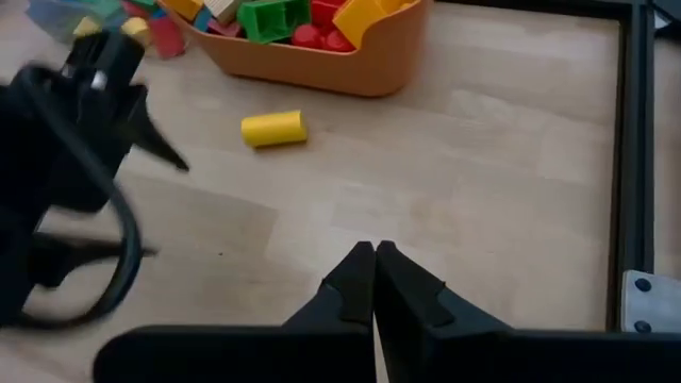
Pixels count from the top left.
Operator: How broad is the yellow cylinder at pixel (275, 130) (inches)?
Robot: 1.3 in
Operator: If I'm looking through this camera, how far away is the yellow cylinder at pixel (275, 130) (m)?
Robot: 0.346 m
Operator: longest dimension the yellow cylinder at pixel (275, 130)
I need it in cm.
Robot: 6.5 cm
